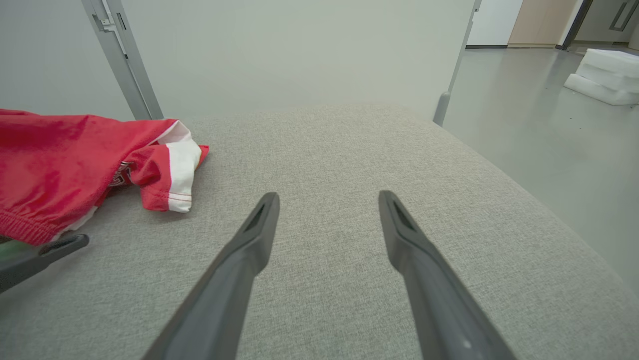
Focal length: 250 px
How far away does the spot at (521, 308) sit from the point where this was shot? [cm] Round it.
18 centimetres

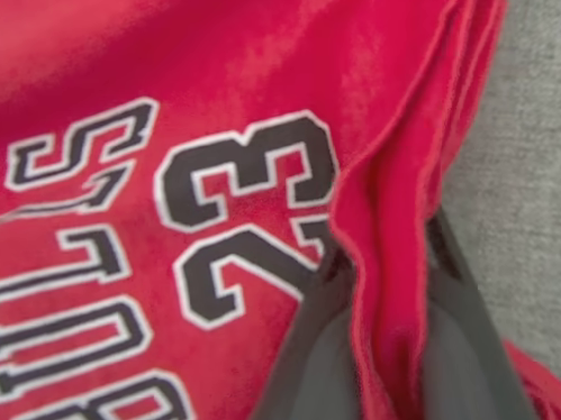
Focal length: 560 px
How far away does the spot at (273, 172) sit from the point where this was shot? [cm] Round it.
9 centimetres

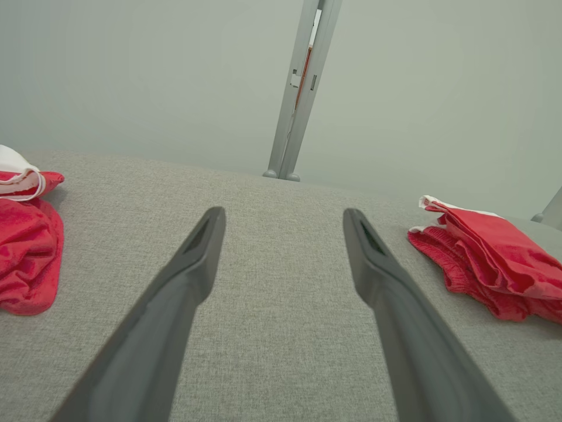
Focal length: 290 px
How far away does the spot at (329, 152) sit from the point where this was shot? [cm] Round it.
78 centimetres

